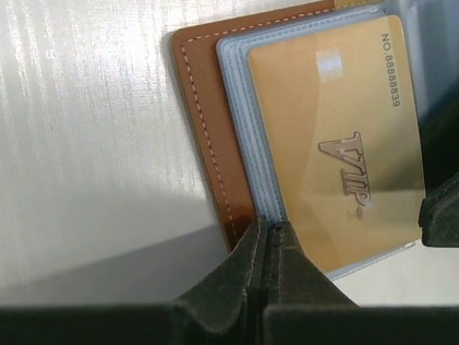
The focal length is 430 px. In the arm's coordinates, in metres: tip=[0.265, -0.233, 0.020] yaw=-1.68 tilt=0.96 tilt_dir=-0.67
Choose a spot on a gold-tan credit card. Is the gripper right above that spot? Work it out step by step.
Gold-tan credit card: pixel (335, 152)
Spot straight below the gripper: (263, 227)
Gap right in the image: about 0.017 m
Gap up in the image: about 0.028 m
Image right, in the arm's axes = (cos(yaw), sin(yaw)) = (cos(-1.68), sin(-1.68)) = (-0.109, -0.994)
Image up, in the arm's axes = (-sin(yaw), cos(yaw)) = (0.994, -0.109)
Move = gap right * image right + gap up * image up = 0.017 * (-0.109, -0.994) + 0.028 * (0.994, -0.109) = (0.026, -0.020) m
Goal = tip + move = (0.265, -0.233) + (0.026, -0.020) = (0.291, -0.253) m
Distance to move = sqrt(0.026^2 + (-0.020)^2) = 0.033 m
Lined up (within 0.02 m)? 0.033 >= 0.02, so no
